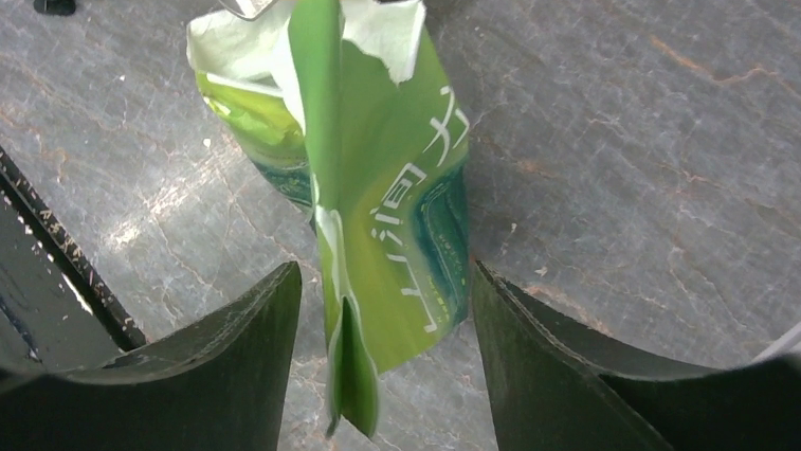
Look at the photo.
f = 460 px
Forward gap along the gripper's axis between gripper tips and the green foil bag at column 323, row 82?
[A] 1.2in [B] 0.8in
[B]
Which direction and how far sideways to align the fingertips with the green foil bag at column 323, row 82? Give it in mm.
15mm to the left
